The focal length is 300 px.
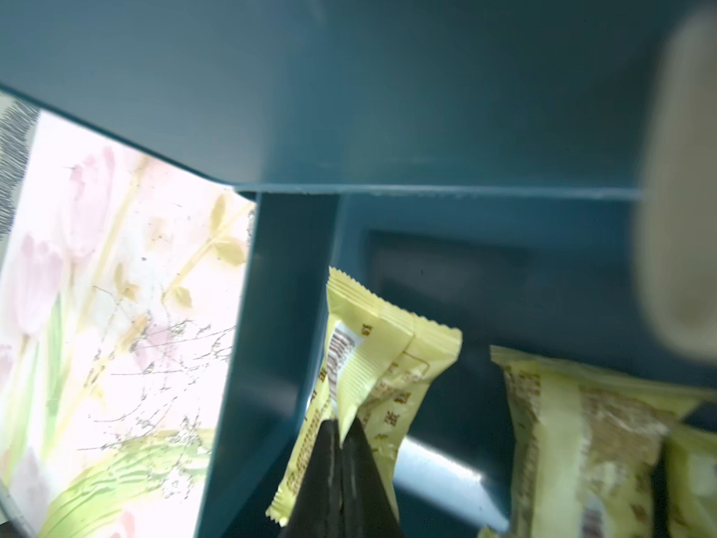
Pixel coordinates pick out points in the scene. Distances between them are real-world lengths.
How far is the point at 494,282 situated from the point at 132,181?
282 mm

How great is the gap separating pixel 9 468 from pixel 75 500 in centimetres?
12.4

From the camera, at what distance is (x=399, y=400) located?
0.101m

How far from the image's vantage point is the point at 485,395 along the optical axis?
12.7 cm

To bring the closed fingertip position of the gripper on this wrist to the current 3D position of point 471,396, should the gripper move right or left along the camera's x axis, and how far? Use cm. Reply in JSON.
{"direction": "right", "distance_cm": 5.3}

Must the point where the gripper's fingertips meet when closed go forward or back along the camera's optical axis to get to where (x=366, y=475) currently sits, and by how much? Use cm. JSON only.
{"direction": "back", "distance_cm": 2.5}

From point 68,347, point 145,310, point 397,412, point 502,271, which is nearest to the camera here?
point 397,412

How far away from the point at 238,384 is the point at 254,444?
0.033 m

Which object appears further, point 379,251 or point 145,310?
point 145,310

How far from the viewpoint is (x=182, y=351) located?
0.198m

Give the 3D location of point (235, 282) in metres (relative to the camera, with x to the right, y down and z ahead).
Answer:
(-0.079, 0.008, 0.186)

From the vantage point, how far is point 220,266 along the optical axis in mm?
193

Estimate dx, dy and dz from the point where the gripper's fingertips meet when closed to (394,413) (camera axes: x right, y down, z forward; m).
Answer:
(0.018, -0.004, 0.007)

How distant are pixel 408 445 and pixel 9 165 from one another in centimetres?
53.8

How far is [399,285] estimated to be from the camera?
143 millimetres

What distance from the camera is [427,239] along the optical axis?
5.52 inches

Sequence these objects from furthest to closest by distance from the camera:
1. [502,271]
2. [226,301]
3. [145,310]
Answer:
[145,310]
[226,301]
[502,271]

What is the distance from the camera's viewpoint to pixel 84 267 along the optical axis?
0.255 metres

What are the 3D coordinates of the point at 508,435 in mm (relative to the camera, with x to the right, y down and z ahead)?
(58, 60, 123)

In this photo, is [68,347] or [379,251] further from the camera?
[68,347]

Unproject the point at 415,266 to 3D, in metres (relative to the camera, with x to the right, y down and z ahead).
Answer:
(0.025, -0.001, 0.141)

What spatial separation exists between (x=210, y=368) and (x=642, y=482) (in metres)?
0.199

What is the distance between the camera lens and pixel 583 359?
0.383ft

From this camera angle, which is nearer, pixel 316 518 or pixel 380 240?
pixel 316 518

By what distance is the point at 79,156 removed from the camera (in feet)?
0.917

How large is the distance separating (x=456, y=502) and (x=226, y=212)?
0.626ft

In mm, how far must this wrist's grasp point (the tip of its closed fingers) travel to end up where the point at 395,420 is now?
20
